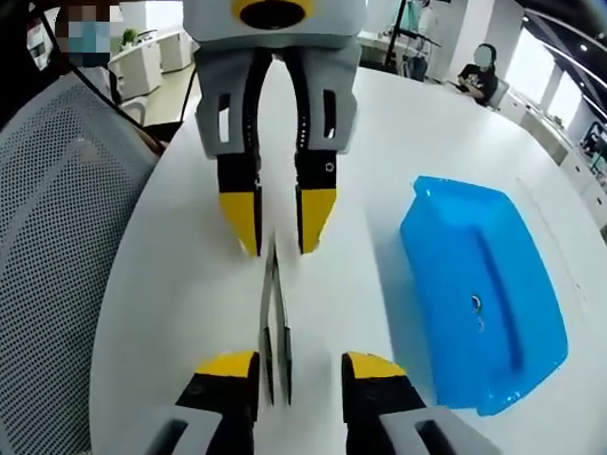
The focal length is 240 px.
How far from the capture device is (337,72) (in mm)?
108

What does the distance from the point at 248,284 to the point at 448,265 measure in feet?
0.428

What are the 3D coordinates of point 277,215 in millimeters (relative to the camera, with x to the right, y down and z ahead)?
(-21, -10, 197)

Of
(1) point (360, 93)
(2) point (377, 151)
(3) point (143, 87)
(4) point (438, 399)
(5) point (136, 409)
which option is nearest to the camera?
(5) point (136, 409)

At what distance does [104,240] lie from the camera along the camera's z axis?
0.169 m

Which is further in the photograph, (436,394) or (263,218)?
(263,218)

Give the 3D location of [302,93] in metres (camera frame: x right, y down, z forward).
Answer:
(-0.001, -0.072, 0.115)

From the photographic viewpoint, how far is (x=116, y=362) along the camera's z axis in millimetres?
106

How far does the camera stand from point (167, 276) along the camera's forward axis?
0.153 m

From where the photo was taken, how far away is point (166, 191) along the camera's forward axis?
20.5 centimetres

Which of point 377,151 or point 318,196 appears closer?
point 318,196

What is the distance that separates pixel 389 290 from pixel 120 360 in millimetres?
198

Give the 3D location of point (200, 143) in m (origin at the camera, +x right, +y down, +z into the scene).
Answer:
(-0.122, -0.102, 0.259)

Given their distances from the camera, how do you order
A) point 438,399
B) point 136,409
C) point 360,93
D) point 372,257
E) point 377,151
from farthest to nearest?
point 360,93 → point 377,151 → point 372,257 → point 438,399 → point 136,409

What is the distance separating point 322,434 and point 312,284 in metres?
0.100

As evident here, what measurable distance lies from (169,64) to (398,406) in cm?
425.8

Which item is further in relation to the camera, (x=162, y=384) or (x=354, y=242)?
(x=354, y=242)

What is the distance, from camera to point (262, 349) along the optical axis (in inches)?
5.15

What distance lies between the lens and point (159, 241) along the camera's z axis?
6.70 inches

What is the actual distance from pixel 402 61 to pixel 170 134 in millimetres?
2046

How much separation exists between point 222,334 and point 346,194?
0.158 meters

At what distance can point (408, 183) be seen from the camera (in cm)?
24.3

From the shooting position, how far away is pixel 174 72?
2.845m
